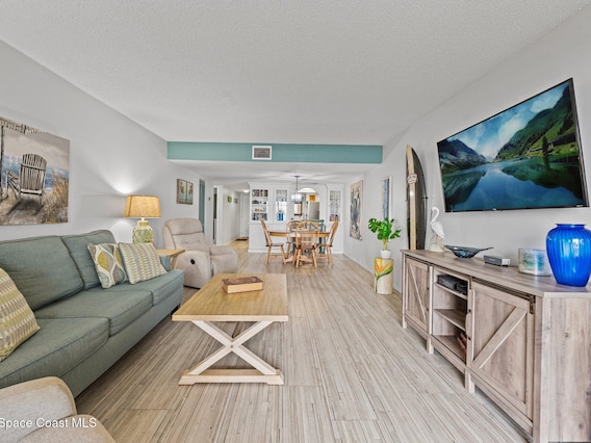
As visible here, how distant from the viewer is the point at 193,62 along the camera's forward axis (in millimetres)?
2329

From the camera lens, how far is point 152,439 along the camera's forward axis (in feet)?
4.53

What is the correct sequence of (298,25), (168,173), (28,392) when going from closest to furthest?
(28,392)
(298,25)
(168,173)

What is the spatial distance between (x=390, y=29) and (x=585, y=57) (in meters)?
1.13

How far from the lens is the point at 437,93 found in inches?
114

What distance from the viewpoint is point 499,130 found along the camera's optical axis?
6.97 feet

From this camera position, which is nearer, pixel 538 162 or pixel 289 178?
pixel 538 162

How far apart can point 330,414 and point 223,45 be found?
258 cm

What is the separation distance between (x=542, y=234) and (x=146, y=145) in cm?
473

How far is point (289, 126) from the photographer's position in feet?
13.1

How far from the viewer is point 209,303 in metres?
1.92

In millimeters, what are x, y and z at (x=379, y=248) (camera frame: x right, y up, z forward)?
(1506, -480, 5090)

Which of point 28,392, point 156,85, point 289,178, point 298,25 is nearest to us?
point 28,392

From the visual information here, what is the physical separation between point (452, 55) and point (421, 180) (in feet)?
4.74

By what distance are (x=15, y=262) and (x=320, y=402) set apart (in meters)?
2.19

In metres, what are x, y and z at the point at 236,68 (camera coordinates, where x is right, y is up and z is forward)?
(-0.51, 1.33, 2.41)

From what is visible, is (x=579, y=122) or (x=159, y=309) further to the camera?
(x=159, y=309)

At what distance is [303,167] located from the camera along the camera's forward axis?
5408 millimetres

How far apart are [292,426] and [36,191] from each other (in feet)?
9.01

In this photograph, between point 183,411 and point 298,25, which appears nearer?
point 183,411

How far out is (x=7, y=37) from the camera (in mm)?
2013

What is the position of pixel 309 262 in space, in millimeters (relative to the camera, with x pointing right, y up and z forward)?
(320, -962, 6546)

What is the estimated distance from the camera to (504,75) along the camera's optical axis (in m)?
2.31
